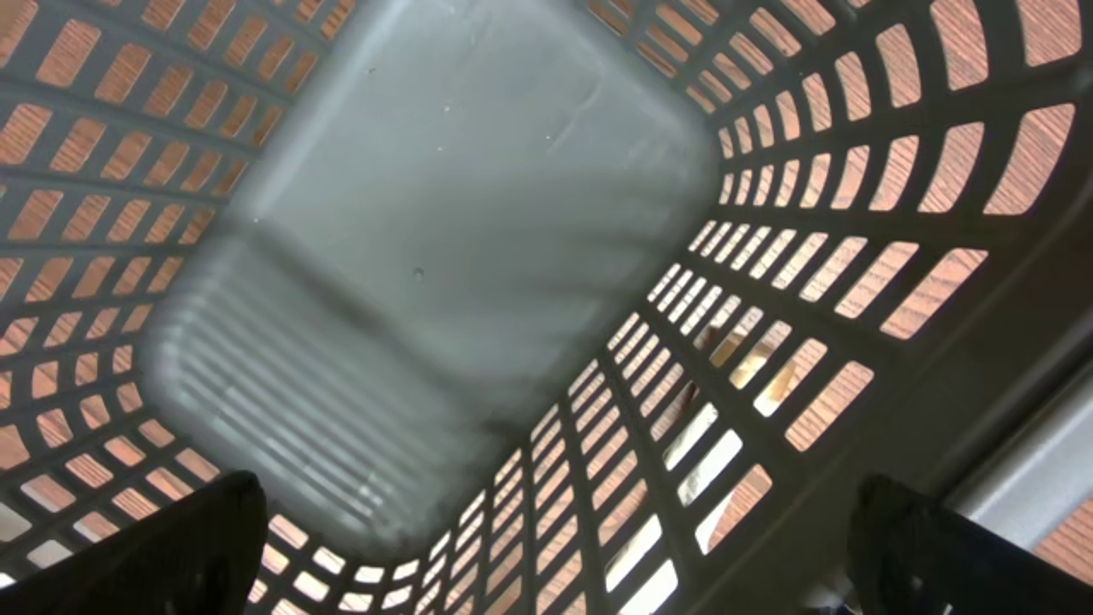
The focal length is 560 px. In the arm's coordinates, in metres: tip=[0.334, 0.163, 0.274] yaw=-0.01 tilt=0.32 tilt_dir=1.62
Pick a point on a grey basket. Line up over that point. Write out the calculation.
Grey basket: at (851, 335)
Going straight down, the gripper lands at: (555, 305)
Offset right in the picture ≈ 0.081 m
Offset up in the picture ≈ 0.020 m (measured parallel to the ground, though from here the point appears below the landing spot)
Picture right, in the arm's axes = (cos(yaw), sin(yaw)) = (cos(-0.01), sin(-0.01)) = (1.000, -0.010)
Picture up, in the arm's axes = (-sin(yaw), cos(yaw)) = (0.010, 1.000)
Move = offset right · picture right + offset up · picture up = 0.081 · (1.000, -0.010) + 0.020 · (0.010, 1.000) = (0.081, 0.019) m
Goal = tip + move = (0.334, 0.163) + (0.081, 0.019) = (0.415, 0.182) m
Distance to move = √(0.081² + 0.019²) = 0.083 m
Lined up to begin with (within 0.02 m)? 0.083 ≥ 0.02, so no
